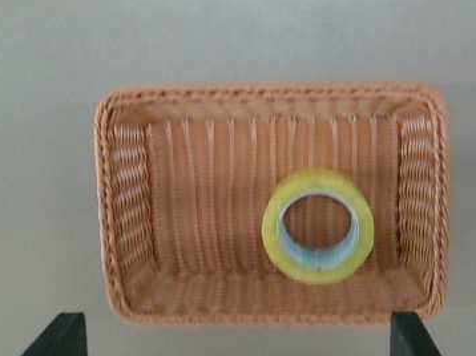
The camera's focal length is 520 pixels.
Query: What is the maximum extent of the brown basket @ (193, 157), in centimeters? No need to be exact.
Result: around 34 centimeters
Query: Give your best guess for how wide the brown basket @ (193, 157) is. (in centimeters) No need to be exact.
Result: around 24 centimeters
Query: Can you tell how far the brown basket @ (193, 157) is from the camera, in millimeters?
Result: around 560 millimeters
